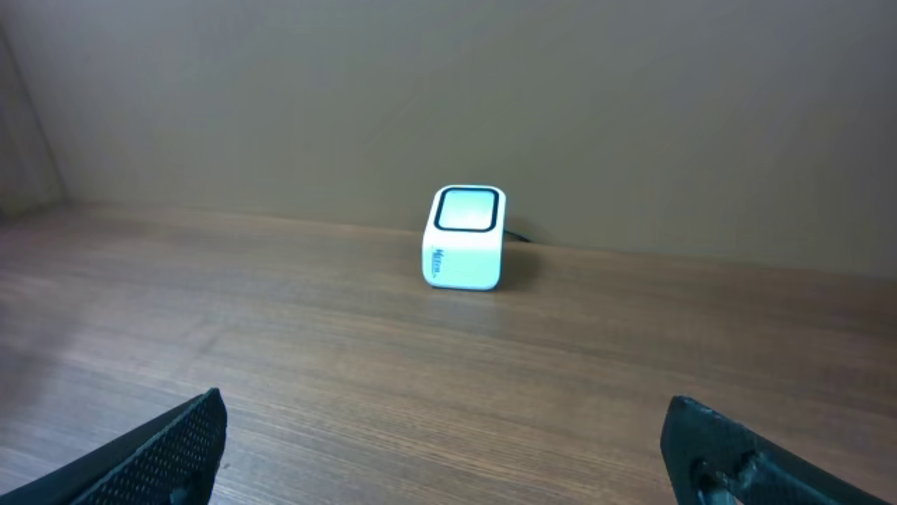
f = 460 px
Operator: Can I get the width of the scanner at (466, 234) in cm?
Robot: About 9.0 centimetres.
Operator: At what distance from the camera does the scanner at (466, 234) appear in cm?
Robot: 51.6 centimetres or so.
